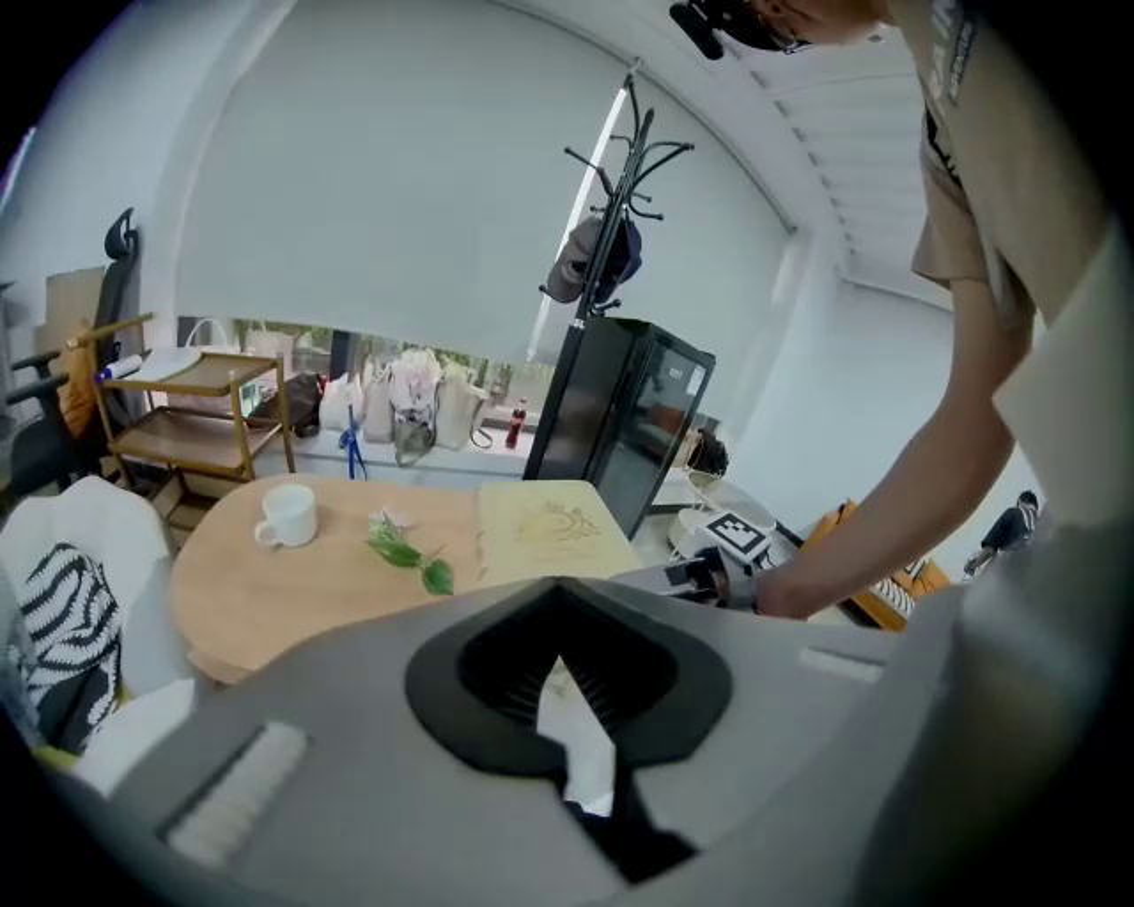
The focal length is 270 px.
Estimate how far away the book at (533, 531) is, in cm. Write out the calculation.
Actual size ~ 14.8 cm
Opposite edges: (482, 534), (618, 528)
Apparent size = sqrt((618 - 482)**2 + (534 - 528)**2) = 136 px
Depth = focal length * actual size / apparent size = 270 * 14.8 / 136 = 29.4 cm
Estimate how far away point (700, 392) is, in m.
0.92
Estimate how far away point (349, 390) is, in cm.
86.4
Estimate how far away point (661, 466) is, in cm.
102.9
